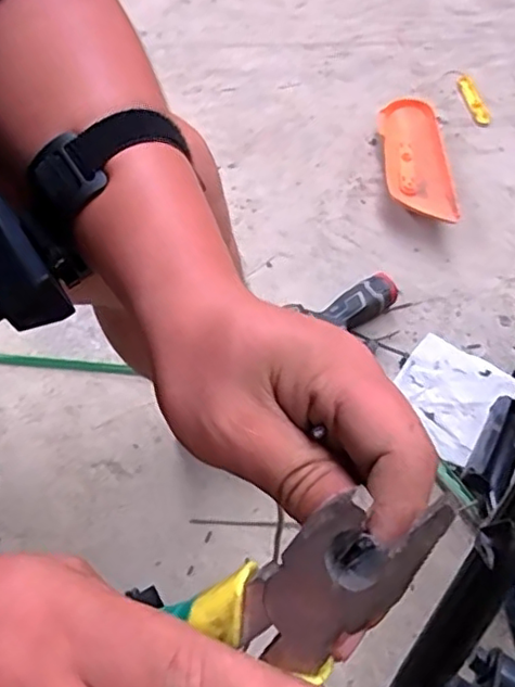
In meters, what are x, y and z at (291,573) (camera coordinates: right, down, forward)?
(0.009, 0.064, 0.176)

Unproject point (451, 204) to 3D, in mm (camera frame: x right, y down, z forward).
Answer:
(333, -238, 1084)

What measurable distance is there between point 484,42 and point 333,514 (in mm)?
1603

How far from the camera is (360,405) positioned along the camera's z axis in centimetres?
19.5

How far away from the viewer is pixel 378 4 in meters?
1.569

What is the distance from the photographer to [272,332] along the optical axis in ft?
0.712

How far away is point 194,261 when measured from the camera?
0.259 metres

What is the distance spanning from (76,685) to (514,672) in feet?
1.285

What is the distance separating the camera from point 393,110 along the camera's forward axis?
1.285 metres

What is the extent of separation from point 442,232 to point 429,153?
18.3 centimetres

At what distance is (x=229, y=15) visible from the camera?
5.017 ft

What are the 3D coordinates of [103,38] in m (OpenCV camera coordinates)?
(-0.080, -0.158, 0.325)

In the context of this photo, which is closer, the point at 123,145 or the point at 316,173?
the point at 123,145

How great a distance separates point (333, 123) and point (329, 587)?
127.6cm

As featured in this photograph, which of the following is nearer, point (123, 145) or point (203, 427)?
point (203, 427)

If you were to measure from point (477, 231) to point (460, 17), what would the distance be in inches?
28.31

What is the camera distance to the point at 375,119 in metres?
1.292

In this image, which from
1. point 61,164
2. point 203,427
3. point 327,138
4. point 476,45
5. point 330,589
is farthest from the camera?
point 476,45

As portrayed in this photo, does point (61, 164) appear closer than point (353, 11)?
Yes

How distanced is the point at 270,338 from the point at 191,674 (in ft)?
0.342

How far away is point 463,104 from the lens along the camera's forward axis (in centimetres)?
136.9

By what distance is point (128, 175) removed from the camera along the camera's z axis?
11.09 inches

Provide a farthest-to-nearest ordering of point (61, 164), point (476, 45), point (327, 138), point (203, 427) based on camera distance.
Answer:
point (476, 45) → point (327, 138) → point (61, 164) → point (203, 427)
